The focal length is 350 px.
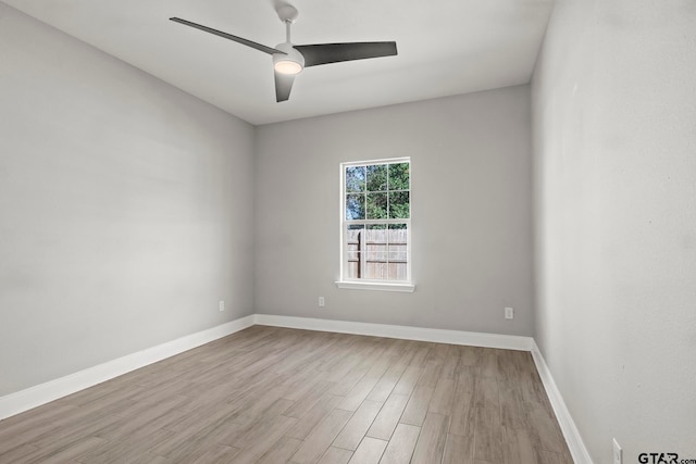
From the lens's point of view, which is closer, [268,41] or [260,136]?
[268,41]

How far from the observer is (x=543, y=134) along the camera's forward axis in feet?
9.75

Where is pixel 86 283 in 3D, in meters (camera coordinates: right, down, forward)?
(-2.18, 0.43, 2.96)

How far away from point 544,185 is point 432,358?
1940 mm

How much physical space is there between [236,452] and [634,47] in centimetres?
262

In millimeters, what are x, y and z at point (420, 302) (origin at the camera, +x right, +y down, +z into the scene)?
(859, 839, 4207)

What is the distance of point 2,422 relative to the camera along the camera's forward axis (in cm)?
236

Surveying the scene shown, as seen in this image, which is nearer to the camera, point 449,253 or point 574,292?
point 574,292

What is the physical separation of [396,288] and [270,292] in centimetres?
184

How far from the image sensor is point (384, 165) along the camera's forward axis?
178 inches

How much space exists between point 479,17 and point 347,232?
2.78 m

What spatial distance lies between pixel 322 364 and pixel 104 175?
2616 mm

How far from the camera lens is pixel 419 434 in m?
2.20

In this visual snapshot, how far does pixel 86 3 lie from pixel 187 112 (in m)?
1.55

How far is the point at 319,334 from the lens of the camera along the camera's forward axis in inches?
177

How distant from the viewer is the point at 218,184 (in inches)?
175

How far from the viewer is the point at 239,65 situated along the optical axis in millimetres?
3375

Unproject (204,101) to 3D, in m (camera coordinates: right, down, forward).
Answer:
(-1.72, -1.57, 4.26)

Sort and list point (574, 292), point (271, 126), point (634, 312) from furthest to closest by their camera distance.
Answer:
1. point (271, 126)
2. point (574, 292)
3. point (634, 312)

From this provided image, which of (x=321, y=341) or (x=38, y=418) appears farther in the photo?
(x=321, y=341)

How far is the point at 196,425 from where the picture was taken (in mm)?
2324

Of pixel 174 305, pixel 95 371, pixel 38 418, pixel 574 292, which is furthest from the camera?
pixel 174 305

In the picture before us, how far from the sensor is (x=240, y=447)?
2.08 m
